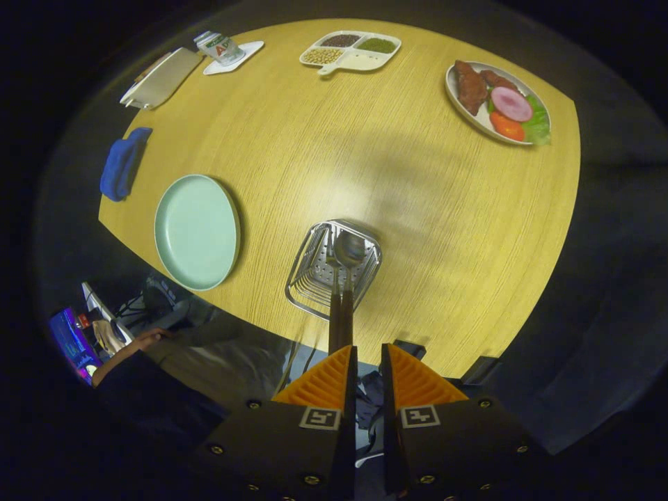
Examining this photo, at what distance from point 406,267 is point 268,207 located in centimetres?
22.2

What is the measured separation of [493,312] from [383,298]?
187 millimetres

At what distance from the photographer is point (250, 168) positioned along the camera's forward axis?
321 mm

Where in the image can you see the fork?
(335, 316)

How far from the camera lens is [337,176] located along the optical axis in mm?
299

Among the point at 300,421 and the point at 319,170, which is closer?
the point at 300,421

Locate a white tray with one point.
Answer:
(161, 77)

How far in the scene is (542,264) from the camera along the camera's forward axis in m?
0.256

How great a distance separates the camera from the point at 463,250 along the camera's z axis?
11.07 inches

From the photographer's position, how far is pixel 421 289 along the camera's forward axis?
300 mm

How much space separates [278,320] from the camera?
1.144 ft

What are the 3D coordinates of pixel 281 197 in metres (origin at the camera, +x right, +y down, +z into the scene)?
(-0.078, -0.088, 0.318)

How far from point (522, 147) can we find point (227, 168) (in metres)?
0.483

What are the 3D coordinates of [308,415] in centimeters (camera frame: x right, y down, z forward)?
(-1.3, 6.8, 6.2)

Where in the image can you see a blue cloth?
(122, 163)

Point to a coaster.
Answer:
(249, 51)

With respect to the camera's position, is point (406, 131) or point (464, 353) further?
point (464, 353)

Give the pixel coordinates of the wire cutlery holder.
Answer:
(310, 275)

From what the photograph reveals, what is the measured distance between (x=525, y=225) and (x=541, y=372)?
0.373 m

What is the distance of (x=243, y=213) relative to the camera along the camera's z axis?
333mm

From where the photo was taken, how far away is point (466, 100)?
22.3 cm

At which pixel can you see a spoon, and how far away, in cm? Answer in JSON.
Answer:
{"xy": [348, 248], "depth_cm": 30.4}

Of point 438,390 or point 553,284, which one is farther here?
point 553,284
